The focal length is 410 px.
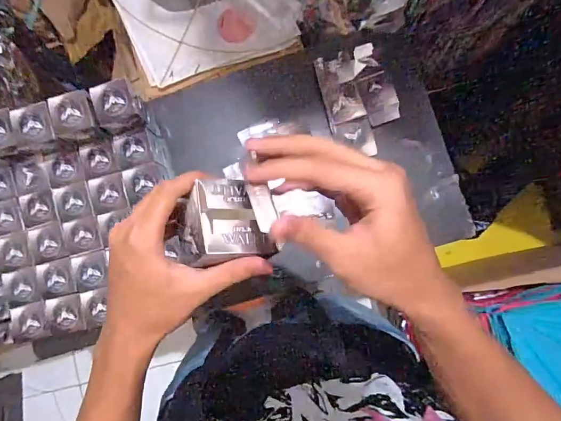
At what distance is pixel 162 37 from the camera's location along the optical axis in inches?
33.63

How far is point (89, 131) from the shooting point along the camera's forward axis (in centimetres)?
63.2

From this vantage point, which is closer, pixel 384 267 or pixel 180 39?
pixel 384 267

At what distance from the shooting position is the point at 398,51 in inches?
29.26

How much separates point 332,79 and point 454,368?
1.765 feet

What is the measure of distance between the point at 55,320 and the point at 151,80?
0.510 m

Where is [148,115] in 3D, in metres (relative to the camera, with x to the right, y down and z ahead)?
(-0.238, -0.171, 0.715)

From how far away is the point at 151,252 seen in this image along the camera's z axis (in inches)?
11.56

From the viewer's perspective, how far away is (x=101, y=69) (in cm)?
115.0

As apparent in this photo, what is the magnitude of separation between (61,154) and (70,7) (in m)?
0.596

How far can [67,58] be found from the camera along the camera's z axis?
3.405 ft

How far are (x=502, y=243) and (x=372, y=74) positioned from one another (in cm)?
96.0

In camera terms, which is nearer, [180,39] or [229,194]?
[229,194]

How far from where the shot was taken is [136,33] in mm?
850

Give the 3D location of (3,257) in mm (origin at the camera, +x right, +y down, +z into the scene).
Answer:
(-460, 77, 631)

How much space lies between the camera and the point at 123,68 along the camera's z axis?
1.154 meters

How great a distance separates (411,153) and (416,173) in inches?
1.43

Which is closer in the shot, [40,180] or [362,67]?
[40,180]

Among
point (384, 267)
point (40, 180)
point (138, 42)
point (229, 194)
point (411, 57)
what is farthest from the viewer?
point (138, 42)

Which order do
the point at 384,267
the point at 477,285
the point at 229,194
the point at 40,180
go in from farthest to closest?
the point at 477,285, the point at 40,180, the point at 229,194, the point at 384,267

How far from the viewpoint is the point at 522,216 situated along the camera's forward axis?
1.372 meters

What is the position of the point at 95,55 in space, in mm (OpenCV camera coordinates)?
(-531, -444, 1122)

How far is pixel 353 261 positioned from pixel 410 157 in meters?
0.515
